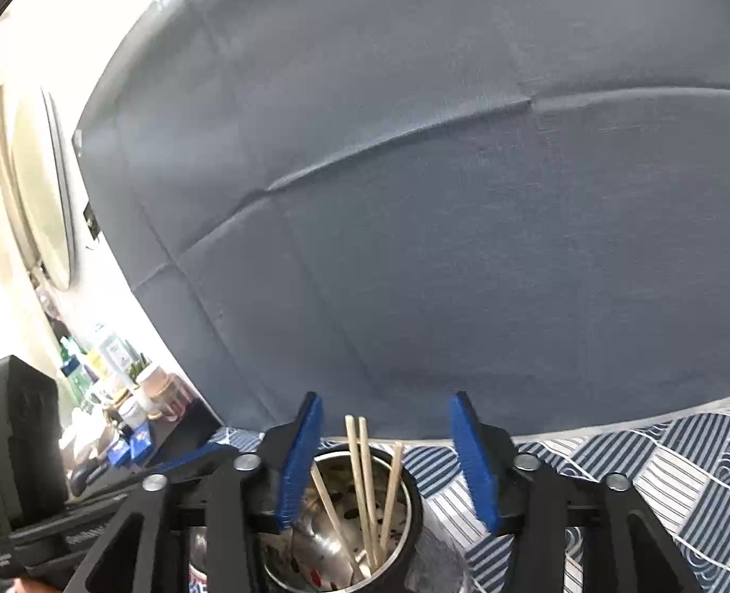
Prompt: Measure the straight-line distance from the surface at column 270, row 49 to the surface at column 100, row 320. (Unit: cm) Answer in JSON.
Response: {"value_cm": 65.1}

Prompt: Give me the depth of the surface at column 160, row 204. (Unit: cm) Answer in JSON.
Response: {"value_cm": 31.8}

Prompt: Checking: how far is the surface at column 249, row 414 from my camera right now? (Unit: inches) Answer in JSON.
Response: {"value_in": 18.9}

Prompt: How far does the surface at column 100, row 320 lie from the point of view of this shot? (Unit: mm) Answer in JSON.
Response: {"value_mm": 536}

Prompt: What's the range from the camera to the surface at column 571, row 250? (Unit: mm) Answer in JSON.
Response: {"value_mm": 192}

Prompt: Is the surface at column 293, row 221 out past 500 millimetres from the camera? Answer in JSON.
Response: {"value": false}

